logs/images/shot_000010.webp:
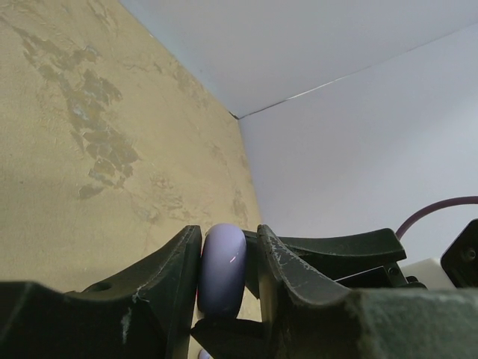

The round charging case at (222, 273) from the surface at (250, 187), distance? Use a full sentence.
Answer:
The distance separating the round charging case at (222, 273) and the surface at (250, 187) is roughly 680 mm.
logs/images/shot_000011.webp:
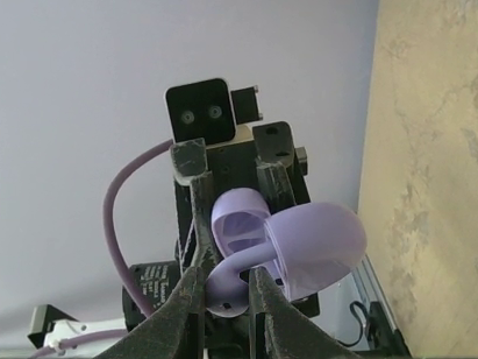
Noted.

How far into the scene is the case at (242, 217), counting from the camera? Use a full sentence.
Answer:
The case at (242, 217) has a depth from the camera of 156 mm.
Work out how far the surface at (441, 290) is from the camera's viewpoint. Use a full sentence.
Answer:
Looking through the camera, the surface at (441, 290) is about 415 mm away.
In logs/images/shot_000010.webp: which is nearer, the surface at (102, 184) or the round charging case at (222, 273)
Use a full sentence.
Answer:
Looking at the surface at (102, 184) and the round charging case at (222, 273), what sits nearer the lens is the round charging case at (222, 273).
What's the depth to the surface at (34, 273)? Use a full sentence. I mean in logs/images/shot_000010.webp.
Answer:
The estimated depth of the surface at (34, 273) from the camera is 217 mm.
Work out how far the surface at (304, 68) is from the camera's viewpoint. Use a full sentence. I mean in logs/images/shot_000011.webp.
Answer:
The surface at (304, 68) is at a depth of 657 mm.
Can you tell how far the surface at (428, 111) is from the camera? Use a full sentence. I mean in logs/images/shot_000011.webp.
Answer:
The depth of the surface at (428, 111) is 441 mm.
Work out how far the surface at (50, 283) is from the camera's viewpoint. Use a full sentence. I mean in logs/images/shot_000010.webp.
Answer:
Relative to the camera, the surface at (50, 283) sits at a depth of 226 mm.
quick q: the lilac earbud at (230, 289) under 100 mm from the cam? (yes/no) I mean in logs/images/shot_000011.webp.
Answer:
no
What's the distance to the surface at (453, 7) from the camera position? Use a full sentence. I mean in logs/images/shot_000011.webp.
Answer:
By my estimate, the surface at (453, 7) is 387 mm from the camera.
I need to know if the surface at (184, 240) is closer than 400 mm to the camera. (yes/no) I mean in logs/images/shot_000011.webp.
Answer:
yes
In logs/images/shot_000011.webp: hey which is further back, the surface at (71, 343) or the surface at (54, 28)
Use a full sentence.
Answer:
Of the surface at (71, 343) and the surface at (54, 28), the one sitting further away is the surface at (54, 28).
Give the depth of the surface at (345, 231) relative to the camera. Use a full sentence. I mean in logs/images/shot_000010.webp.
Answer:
The surface at (345, 231) has a depth from the camera of 752 mm.
